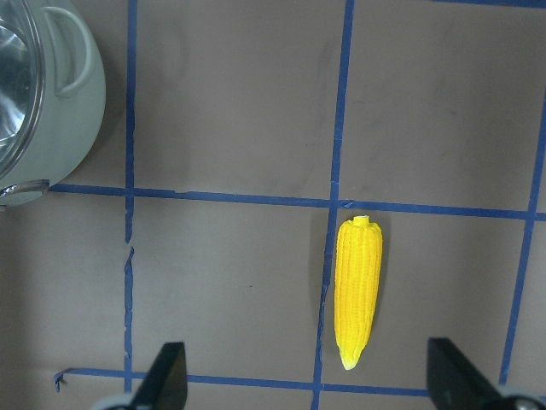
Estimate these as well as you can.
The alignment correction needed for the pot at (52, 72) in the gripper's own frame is 20 centimeters left and 15 centimeters up.
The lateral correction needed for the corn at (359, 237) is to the right.
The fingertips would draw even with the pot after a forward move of 18 centimeters.
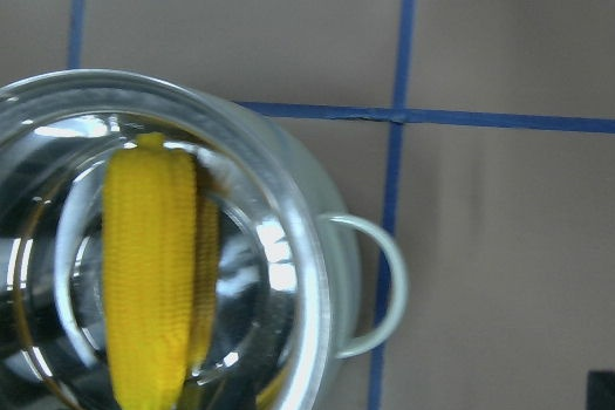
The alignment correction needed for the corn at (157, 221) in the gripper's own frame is 14 centimeters left and 2 centimeters up.
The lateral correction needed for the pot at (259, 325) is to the left.
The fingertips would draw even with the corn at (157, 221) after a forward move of 14 centimeters.
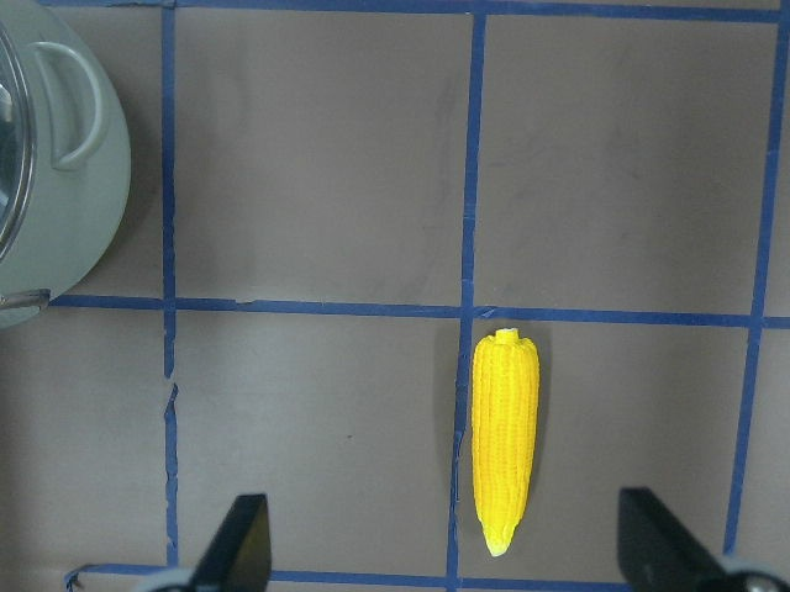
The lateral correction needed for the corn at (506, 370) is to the right.
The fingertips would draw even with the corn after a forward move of 26 centimeters.
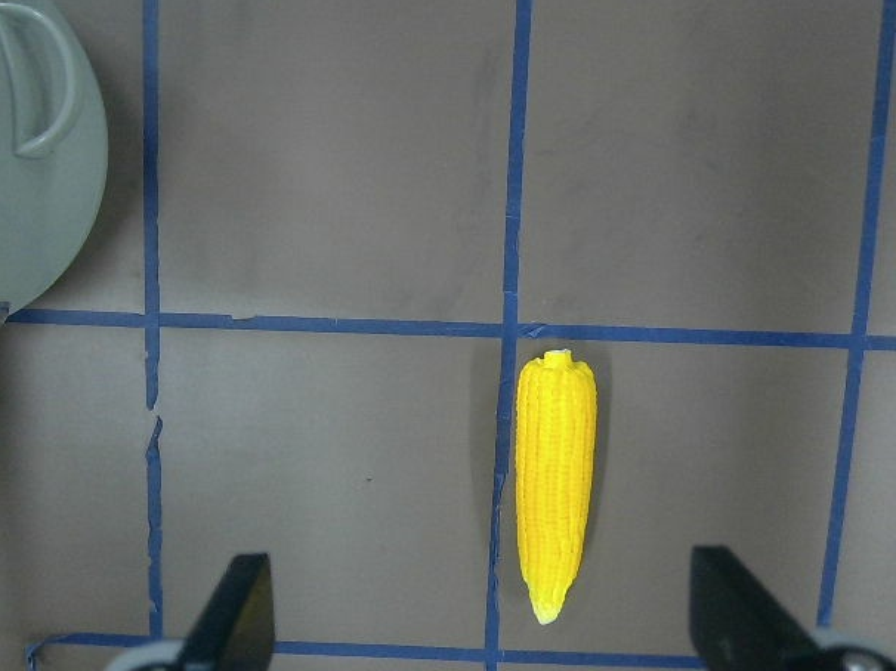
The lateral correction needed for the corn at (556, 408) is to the right.
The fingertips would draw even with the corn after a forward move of 26 centimeters.
